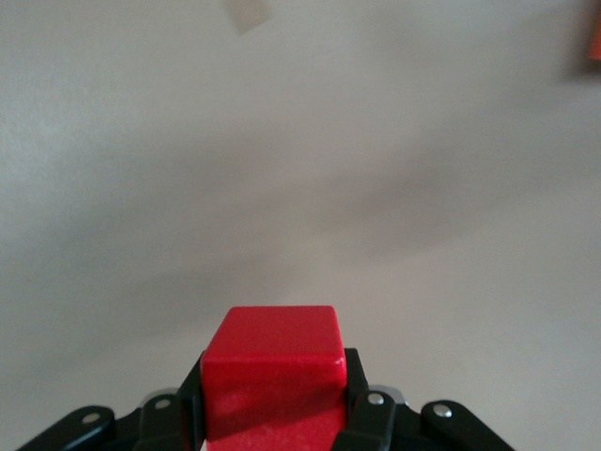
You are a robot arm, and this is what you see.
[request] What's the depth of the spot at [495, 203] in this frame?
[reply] 28.0 cm.
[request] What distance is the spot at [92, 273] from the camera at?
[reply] 27.3 cm.
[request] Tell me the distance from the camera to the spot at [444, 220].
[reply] 28.2 cm.
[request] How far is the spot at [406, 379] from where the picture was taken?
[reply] 34.3 cm.
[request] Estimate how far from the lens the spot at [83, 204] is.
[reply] 25.2 cm.
